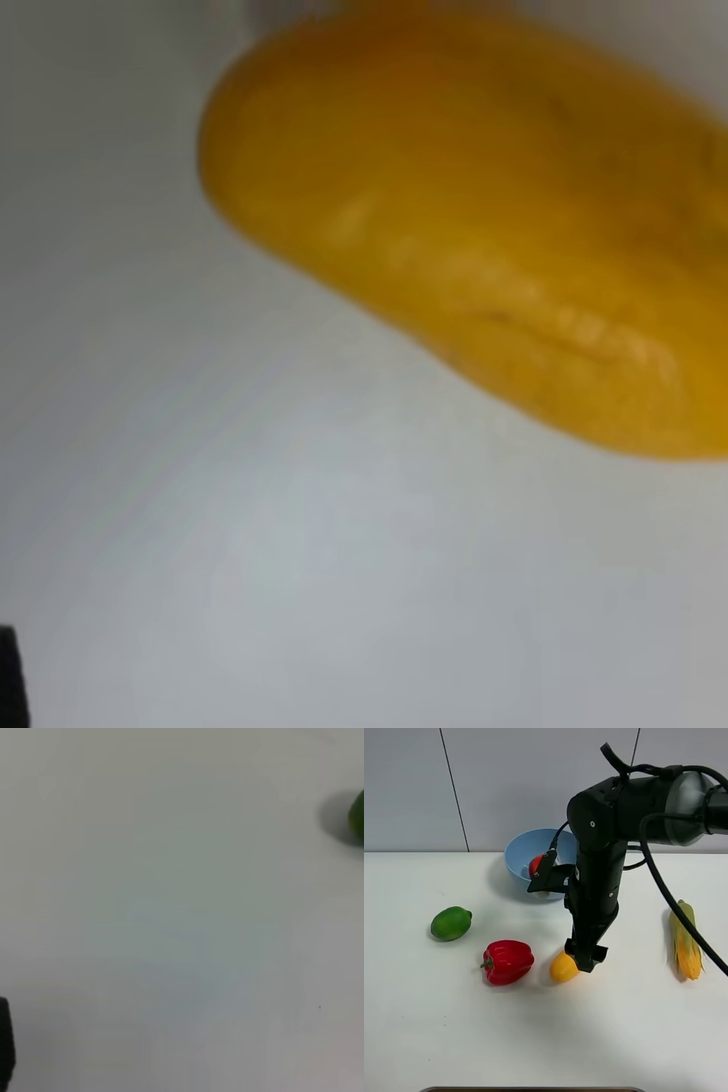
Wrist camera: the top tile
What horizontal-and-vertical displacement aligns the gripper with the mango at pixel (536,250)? right by 2 centimetres, up by 3 centimetres
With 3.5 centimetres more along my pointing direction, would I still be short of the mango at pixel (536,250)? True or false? true
